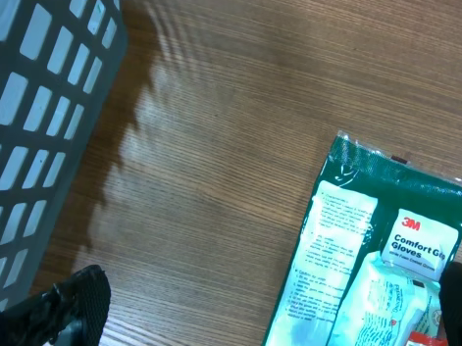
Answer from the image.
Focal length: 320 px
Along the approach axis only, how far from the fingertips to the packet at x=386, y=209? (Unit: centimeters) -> 16.0
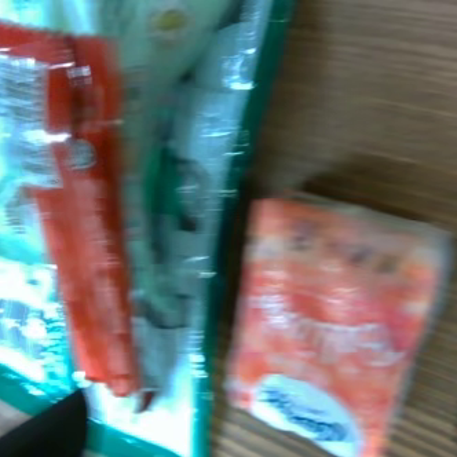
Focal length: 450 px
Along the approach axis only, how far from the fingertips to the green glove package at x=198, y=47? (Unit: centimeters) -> 6.9
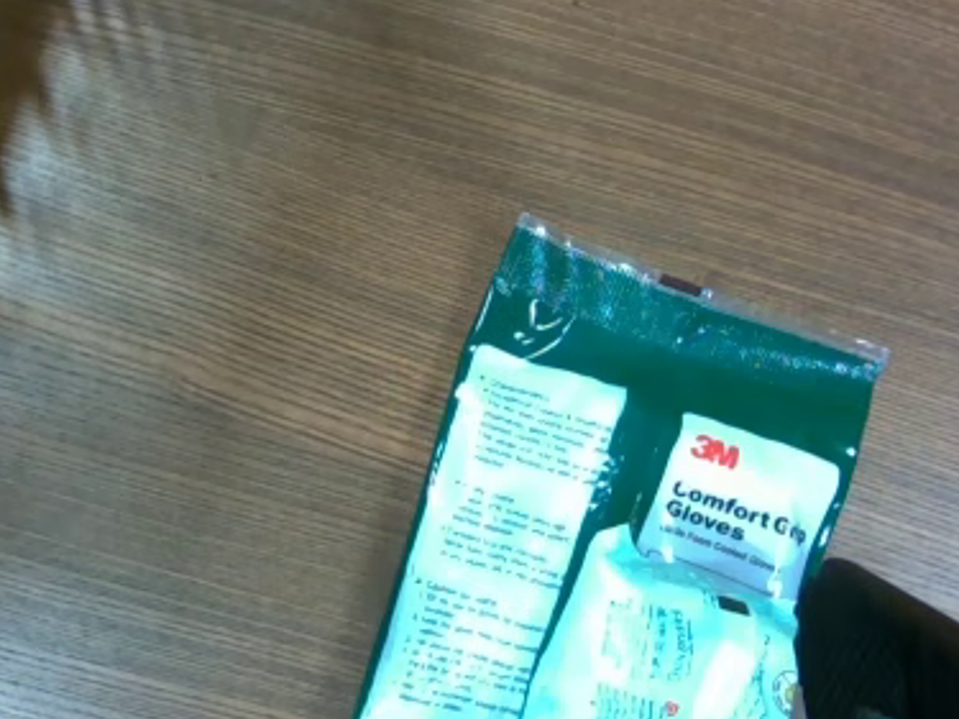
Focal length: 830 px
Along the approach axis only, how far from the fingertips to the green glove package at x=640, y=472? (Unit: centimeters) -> 15.1
